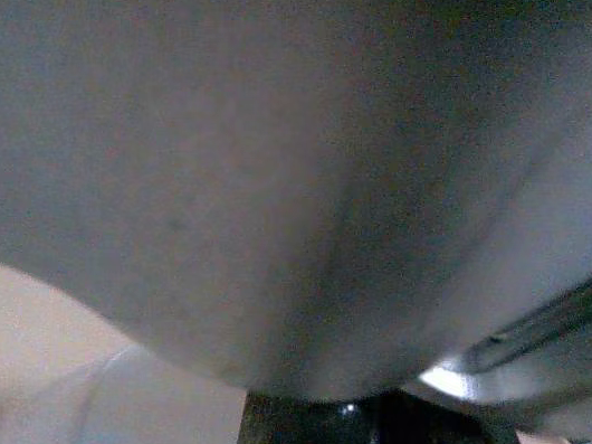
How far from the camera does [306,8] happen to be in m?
0.073

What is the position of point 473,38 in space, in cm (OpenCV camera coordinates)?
(2.8, -2.9, 6.9)

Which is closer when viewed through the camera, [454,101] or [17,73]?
[17,73]

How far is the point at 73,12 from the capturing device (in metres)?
0.049

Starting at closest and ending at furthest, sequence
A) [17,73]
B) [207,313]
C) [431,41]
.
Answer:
[17,73] < [431,41] < [207,313]

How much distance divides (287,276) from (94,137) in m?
0.048

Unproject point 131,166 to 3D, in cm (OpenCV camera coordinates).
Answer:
(-3.3, -1.1, 9.2)

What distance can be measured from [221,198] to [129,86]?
0.090ft

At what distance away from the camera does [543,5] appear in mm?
67

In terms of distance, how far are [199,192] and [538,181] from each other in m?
0.063

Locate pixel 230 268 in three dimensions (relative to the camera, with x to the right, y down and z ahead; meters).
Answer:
(-0.013, 0.009, 0.092)

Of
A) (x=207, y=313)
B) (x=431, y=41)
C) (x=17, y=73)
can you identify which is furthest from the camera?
(x=207, y=313)

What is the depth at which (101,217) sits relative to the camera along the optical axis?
9.9cm

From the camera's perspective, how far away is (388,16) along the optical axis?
7.1cm

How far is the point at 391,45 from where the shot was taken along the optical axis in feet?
0.239

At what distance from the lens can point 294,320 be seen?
9.0 centimetres

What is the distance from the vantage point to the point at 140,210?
0.095 m

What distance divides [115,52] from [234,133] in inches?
1.06

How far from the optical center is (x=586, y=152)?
0.074 m

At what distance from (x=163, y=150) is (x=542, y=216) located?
73 millimetres

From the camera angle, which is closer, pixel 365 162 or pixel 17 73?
pixel 17 73

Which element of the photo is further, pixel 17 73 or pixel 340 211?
pixel 340 211
